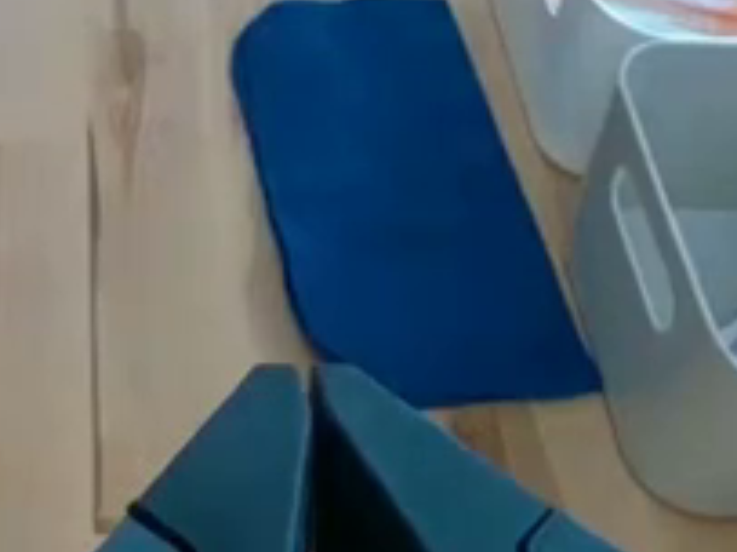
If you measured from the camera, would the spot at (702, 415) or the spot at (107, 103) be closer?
The spot at (702, 415).
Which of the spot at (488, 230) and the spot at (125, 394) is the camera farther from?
The spot at (488, 230).
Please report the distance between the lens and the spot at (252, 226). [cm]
Approx. 42.1 cm.
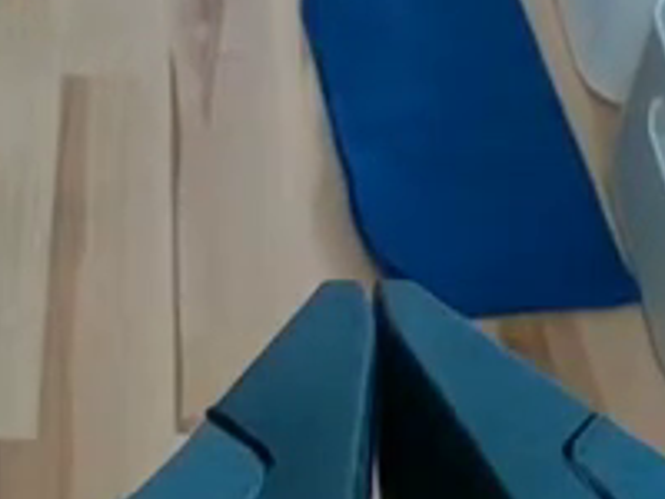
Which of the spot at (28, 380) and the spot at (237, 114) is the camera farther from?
The spot at (237, 114).
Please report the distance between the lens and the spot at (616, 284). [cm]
Approx. 40.2 cm.
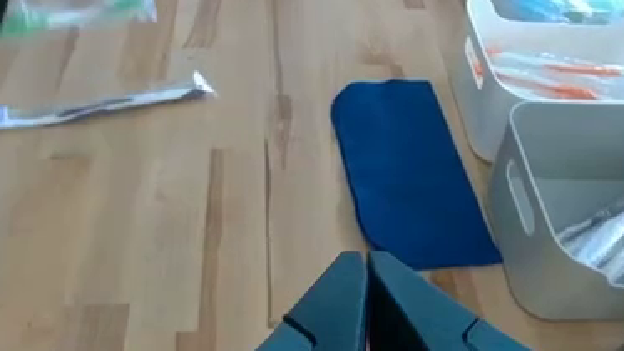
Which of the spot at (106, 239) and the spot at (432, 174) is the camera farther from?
The spot at (432, 174).
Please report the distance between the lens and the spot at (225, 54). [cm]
Approx. 51.4 cm.
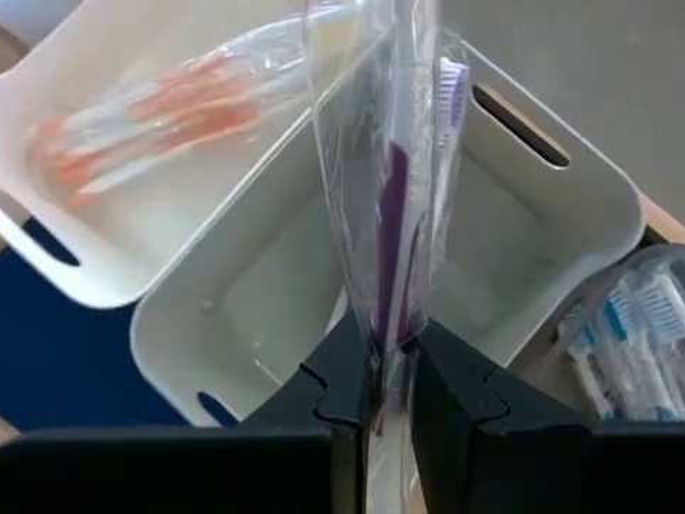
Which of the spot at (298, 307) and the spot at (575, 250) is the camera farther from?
The spot at (298, 307).
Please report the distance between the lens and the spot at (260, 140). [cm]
Approx. 25.7 cm.
